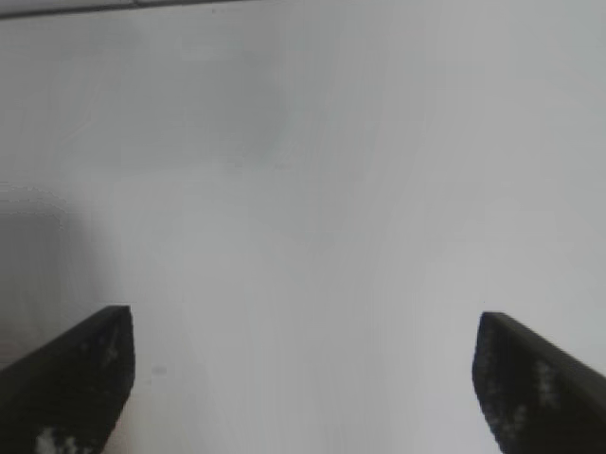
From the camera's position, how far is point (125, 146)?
303mm

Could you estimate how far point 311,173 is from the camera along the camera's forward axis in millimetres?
299

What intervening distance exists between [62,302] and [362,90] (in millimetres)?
230

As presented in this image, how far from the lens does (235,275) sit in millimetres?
305

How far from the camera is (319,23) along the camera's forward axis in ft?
0.97

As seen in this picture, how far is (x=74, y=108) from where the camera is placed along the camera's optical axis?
0.30 metres

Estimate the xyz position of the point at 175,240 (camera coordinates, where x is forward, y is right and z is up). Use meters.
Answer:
(0.305, -0.082, -0.015)

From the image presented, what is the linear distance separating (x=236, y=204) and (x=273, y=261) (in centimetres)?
4.2

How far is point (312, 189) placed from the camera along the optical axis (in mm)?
300

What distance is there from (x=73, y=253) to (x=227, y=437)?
0.15 meters

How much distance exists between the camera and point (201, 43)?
29.8cm

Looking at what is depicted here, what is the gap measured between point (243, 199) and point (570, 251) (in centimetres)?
20.1

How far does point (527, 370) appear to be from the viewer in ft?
0.32

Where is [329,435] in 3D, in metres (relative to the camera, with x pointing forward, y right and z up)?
(0.307, 0.015, -0.138)

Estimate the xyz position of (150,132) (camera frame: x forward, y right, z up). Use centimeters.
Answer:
(30.2, -9.7, 5.2)

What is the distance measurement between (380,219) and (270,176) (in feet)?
0.24

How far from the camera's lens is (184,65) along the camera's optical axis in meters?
0.30

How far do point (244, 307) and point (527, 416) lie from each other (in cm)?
22.4
